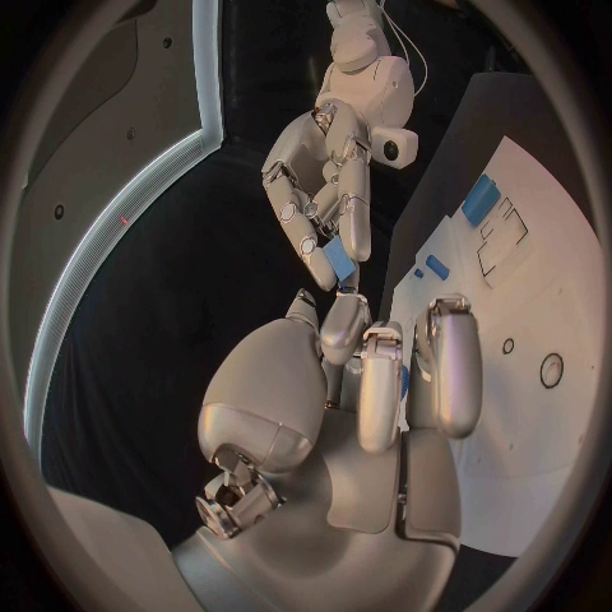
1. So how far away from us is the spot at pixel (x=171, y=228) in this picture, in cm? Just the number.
85.9
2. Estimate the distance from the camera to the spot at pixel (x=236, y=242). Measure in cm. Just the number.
83.3
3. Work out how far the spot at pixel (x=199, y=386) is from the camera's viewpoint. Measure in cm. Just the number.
57.4
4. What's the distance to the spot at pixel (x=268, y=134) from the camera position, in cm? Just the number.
112.1
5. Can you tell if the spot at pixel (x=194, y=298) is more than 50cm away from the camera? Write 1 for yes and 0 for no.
1
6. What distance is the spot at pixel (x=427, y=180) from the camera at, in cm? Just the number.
42.5
